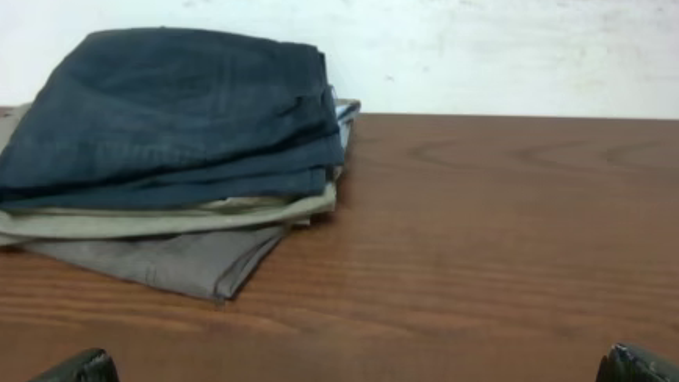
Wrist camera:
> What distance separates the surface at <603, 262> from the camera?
Roughly 375 mm.
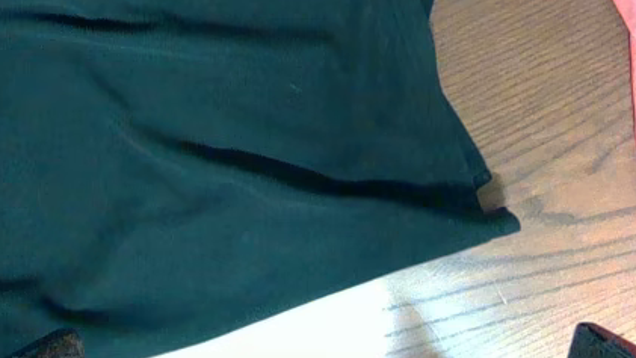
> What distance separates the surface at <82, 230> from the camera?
Roughly 367 mm.
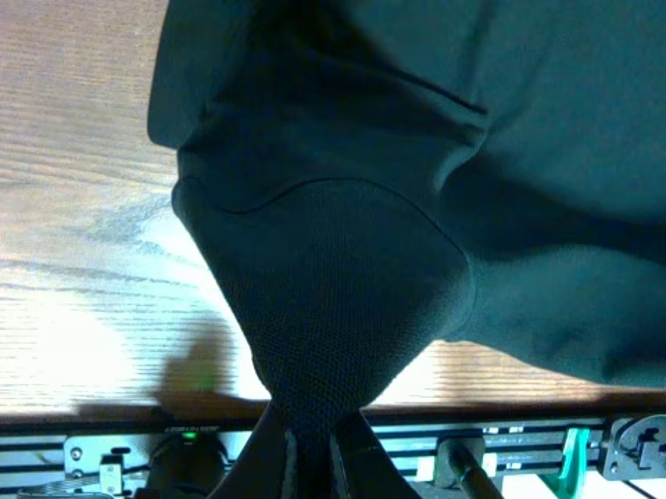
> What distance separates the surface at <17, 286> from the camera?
Roughly 353 mm.
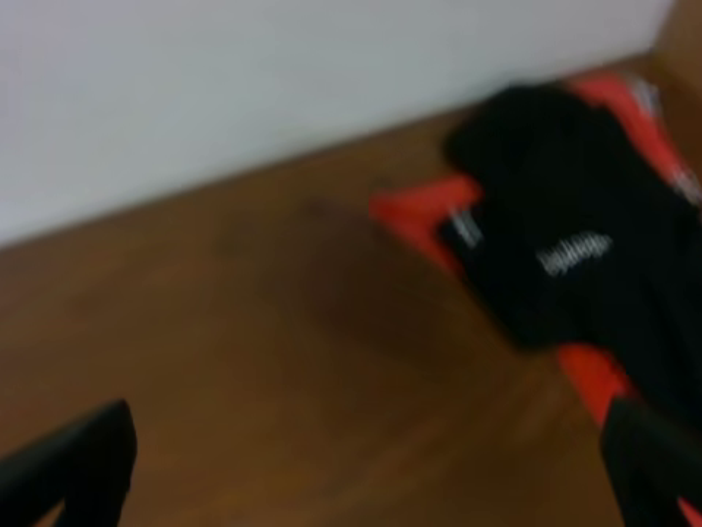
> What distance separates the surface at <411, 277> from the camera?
Roughly 425 mm.
